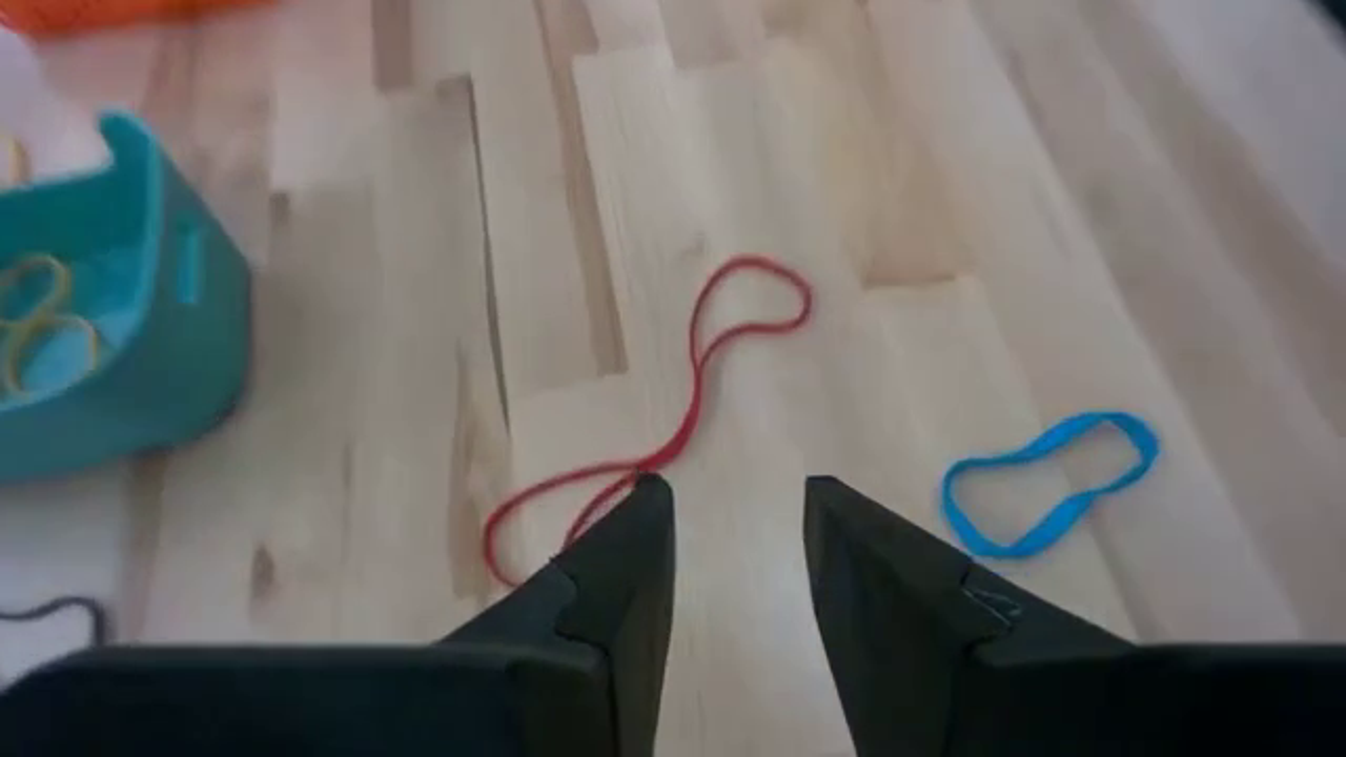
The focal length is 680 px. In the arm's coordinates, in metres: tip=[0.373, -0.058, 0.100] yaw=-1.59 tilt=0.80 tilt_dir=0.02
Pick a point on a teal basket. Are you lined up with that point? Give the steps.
Teal basket: at (118, 219)
Spot straight below the gripper: (729, 600)
Error right in the picture ≈ -0.220 m
Error up in the picture ≈ 0.131 m
Picture right, in the arm's axes = (cos(yaw), sin(yaw)) = (cos(-1.59), sin(-1.59)) = (-0.019, -1.000)
Picture up, in the arm's axes = (-sin(yaw), cos(yaw)) = (1.000, -0.019)
Move = error right × picture right + error up × picture up = -0.220 × (-0.019, -1.000) + 0.131 × (1.000, -0.019) = (0.135, 0.218) m
Goal = tip + move = (0.373, -0.058) + (0.135, 0.218) = (0.508, 0.160) m
Length of the move = √(0.135² + 0.218²) = 0.256 m
Lined up (within 0.02 m)? 0.256 ≥ 0.02, so no
